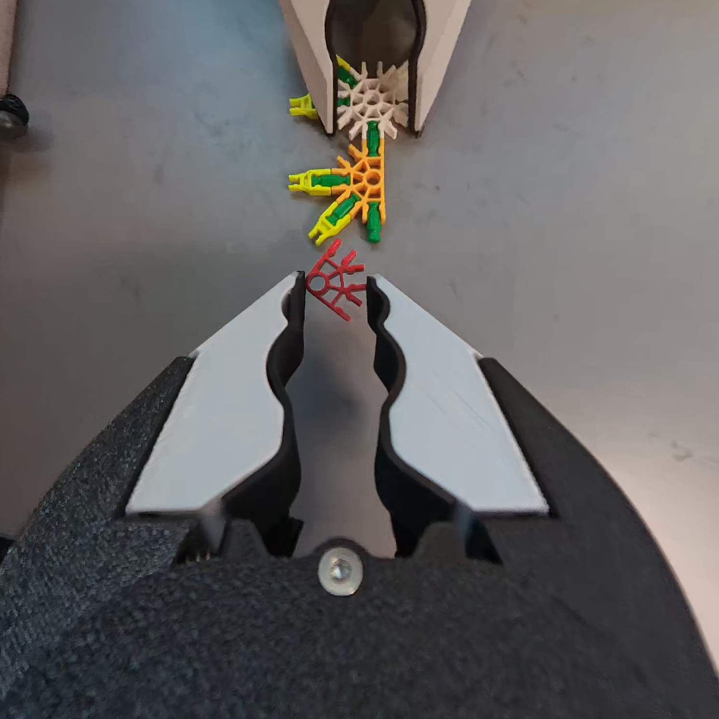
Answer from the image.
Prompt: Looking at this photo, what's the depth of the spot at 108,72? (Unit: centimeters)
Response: ~17.2 cm

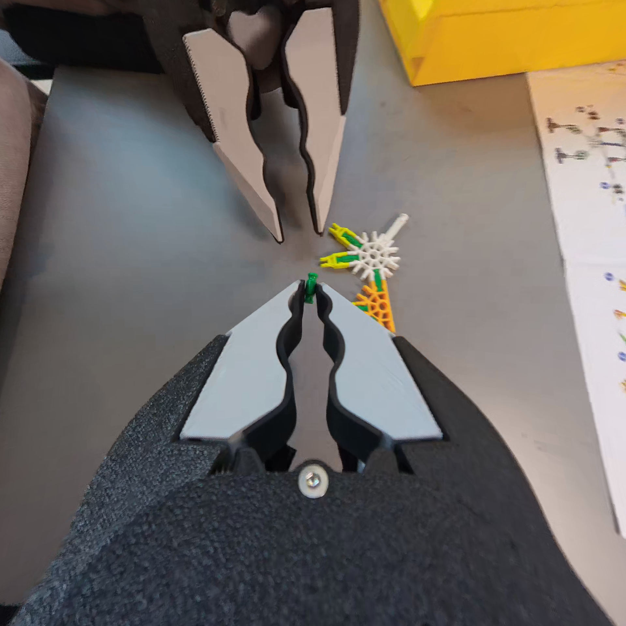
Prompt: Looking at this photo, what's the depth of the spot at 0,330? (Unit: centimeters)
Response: ~16.4 cm

